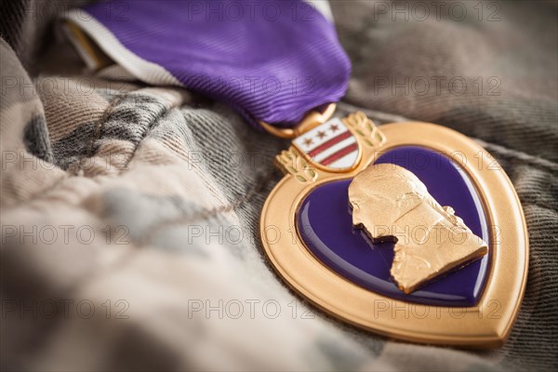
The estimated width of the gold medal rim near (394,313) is 3 centimetres.
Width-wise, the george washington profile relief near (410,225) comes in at 1 centimetre.
